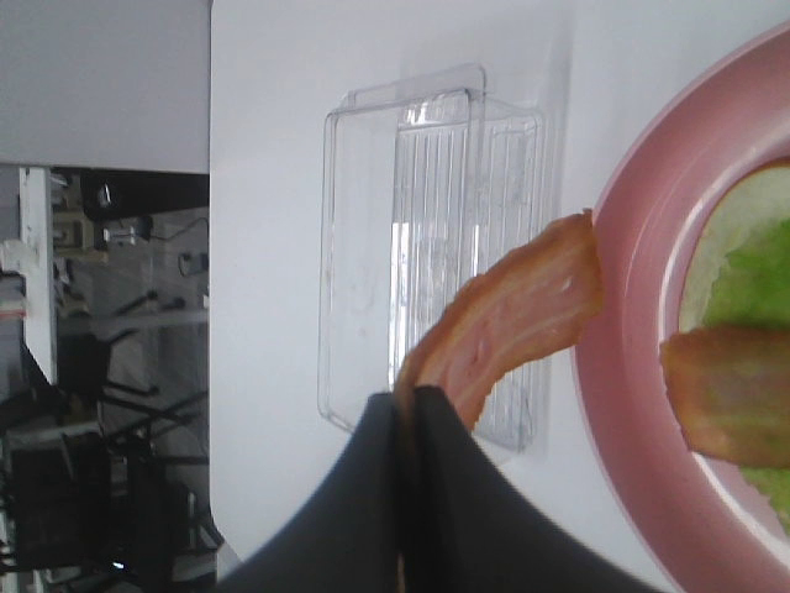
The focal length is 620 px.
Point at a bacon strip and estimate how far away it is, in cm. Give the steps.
Position in the image: (725, 373)
Opposite edges: (725, 326), (725, 458)
Span in the image = 458 - 326 = 132 px
True span ≈ 4.3 cm
Depth = focal length * true span / span in the image = 620 * 4.3 / 132 = 20.2 cm
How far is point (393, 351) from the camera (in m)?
0.401
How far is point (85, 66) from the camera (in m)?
0.598
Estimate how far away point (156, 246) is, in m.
3.167
